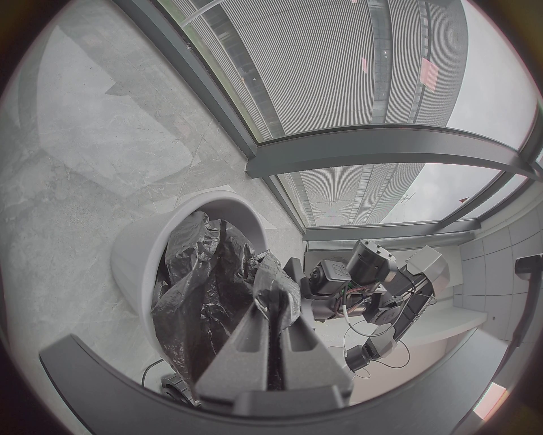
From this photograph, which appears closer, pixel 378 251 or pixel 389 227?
pixel 378 251

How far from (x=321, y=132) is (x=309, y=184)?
0.53 m

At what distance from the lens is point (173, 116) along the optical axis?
302 mm

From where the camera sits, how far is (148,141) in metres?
0.25

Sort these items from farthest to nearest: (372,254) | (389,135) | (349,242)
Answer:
1. (349,242)
2. (389,135)
3. (372,254)

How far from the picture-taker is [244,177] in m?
0.65

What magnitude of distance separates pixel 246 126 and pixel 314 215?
1.19m

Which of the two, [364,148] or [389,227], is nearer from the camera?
[364,148]

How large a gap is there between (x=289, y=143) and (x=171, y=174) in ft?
1.63

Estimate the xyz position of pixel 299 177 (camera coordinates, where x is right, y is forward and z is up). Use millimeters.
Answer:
(201, 1019, 285)

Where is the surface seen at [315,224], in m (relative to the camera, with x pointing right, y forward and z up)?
(0.539, 1.757, -0.081)

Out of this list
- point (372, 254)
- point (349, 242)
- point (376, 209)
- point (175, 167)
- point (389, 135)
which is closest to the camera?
point (372, 254)

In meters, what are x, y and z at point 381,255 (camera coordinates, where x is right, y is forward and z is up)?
(0.141, 0.156, -0.049)

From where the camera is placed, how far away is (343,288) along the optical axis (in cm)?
16.2

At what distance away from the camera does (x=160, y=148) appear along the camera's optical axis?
28.2cm

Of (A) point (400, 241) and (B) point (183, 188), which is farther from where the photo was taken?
(A) point (400, 241)

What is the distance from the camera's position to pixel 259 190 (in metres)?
0.79

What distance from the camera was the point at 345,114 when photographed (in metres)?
0.48

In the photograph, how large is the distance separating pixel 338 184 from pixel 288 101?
72.6 centimetres

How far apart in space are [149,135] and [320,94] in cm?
56.9

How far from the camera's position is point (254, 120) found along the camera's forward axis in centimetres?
59.4

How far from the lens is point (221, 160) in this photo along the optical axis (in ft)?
1.65

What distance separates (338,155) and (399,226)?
1.75 metres
